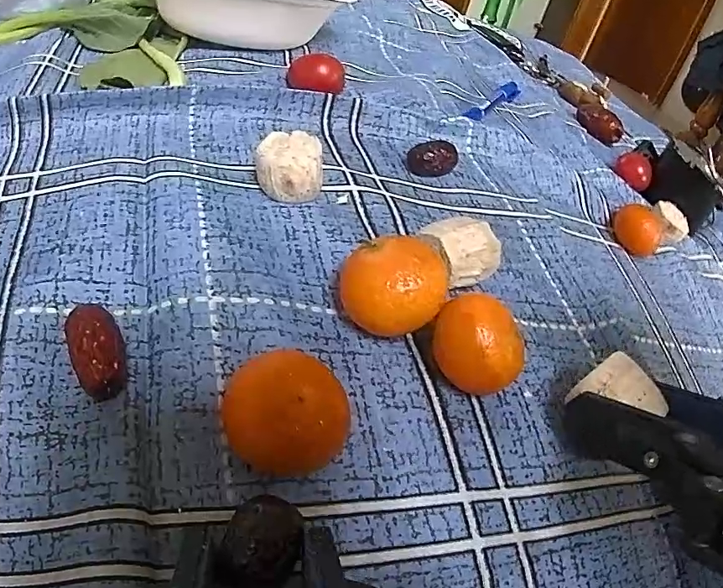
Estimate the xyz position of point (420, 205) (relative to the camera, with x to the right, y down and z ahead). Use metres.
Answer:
(0.029, -0.042, 0.241)

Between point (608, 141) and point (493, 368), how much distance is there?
1.117 ft

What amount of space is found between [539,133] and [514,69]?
111 mm

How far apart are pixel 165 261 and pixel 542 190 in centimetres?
22.2

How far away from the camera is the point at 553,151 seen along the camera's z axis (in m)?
0.352

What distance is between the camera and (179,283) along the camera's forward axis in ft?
0.543

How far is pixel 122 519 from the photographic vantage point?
108 mm

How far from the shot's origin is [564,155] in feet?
1.154

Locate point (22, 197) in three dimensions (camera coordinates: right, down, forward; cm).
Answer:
(-13.5, -4.7, 17.7)

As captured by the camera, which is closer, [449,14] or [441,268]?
[441,268]

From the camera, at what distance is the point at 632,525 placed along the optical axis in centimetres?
15.6

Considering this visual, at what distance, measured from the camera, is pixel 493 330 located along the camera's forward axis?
0.157 m

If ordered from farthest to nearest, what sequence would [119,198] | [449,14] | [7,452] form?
[449,14]
[119,198]
[7,452]

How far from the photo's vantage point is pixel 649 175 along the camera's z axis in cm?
34.2

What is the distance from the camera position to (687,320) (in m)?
0.262

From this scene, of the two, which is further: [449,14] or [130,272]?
[449,14]

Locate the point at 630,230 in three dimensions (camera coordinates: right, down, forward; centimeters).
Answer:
(16.0, -4.5, 27.7)

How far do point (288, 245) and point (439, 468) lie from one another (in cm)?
9.9

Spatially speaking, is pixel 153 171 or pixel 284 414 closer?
pixel 284 414

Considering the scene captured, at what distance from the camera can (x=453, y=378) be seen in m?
0.162

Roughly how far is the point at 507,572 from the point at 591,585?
34 millimetres

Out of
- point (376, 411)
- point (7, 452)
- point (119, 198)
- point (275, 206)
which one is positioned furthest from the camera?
point (275, 206)

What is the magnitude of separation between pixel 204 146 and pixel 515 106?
0.877 ft
